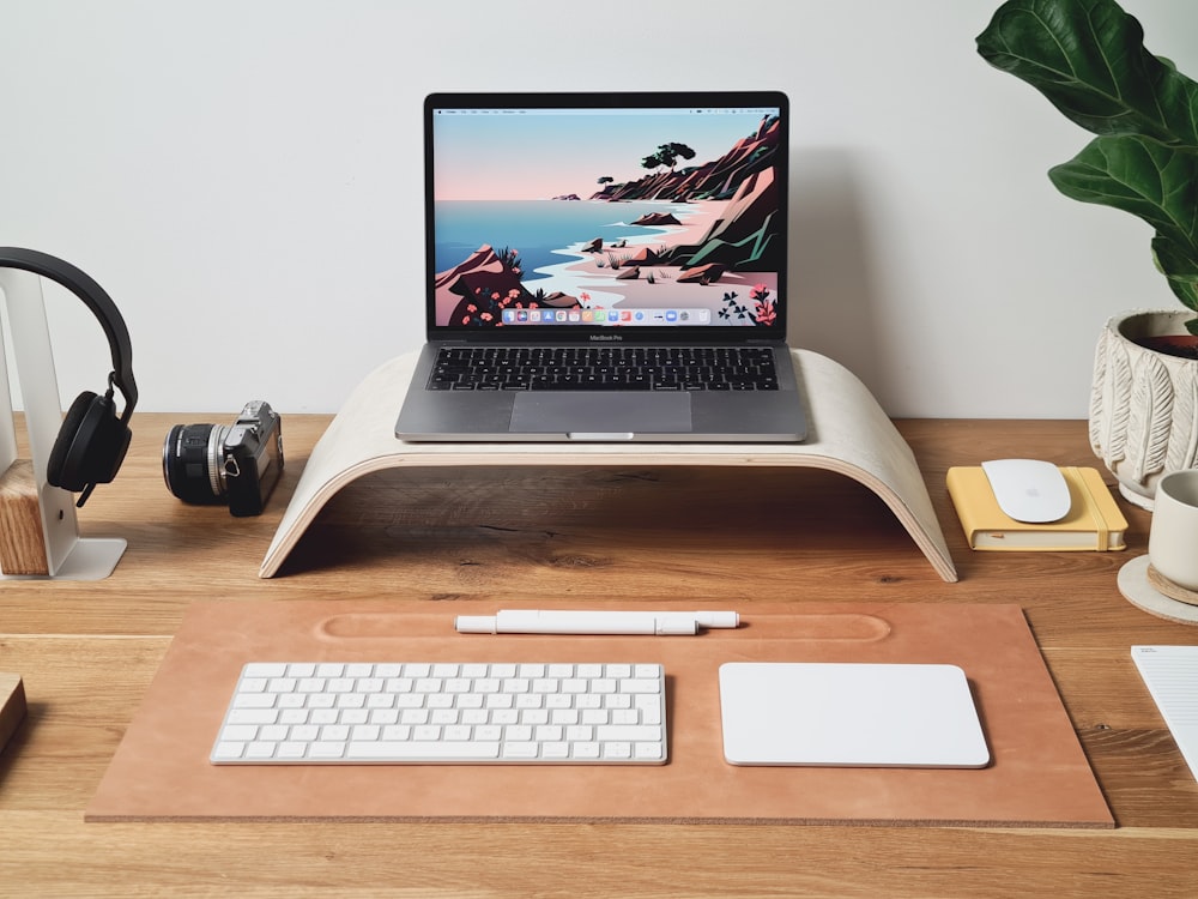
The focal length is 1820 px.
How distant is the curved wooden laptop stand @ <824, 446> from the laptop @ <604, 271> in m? approx. 0.25 m
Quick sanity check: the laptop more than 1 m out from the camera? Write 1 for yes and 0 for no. 1
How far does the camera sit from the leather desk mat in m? approx. 1.15 m
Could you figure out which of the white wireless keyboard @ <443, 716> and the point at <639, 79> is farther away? the point at <639, 79>
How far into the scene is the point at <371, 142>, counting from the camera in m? approx. 1.56 m
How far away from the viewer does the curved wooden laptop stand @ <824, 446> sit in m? approx. 1.35 m
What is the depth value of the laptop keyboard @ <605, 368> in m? approx. 1.45 m
